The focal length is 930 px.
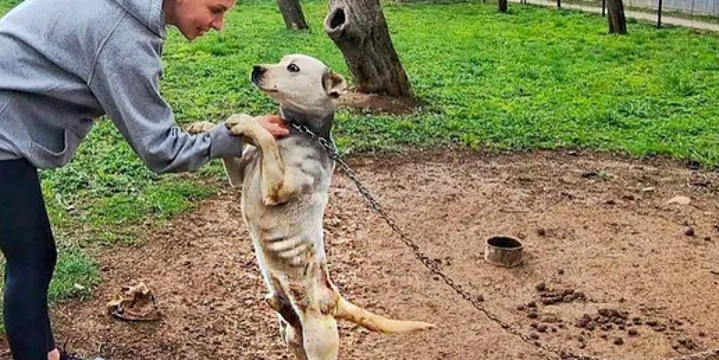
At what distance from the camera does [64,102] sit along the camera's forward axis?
9.61ft

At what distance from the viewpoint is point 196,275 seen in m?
5.17

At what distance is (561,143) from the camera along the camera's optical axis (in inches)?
338

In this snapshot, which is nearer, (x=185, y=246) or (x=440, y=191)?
(x=185, y=246)

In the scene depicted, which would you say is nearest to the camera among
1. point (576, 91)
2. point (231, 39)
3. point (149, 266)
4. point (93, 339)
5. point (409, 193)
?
point (93, 339)

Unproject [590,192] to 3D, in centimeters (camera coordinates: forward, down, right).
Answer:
(693, 9, 171)

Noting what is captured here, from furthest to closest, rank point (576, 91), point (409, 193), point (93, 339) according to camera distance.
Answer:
point (576, 91) → point (409, 193) → point (93, 339)

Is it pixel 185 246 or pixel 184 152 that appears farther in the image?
pixel 185 246

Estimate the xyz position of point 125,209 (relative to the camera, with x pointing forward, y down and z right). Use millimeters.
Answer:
(6246, 195, -1563)

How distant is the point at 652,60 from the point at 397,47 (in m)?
4.21

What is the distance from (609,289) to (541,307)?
18.3 inches

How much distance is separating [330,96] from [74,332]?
1.88 m

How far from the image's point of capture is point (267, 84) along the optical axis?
314 cm

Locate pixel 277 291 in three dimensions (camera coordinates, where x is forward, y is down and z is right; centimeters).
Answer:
(344, 41, -30)

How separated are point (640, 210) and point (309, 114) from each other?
153 inches

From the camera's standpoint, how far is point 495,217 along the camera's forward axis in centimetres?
631

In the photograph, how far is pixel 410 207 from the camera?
657 centimetres

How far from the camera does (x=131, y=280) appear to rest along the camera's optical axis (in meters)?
5.04

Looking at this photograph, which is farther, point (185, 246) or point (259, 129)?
point (185, 246)

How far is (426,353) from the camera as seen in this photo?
4299 millimetres

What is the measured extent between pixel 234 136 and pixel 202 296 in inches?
79.8

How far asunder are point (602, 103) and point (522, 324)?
21.3 ft

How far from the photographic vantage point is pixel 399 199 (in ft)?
22.1
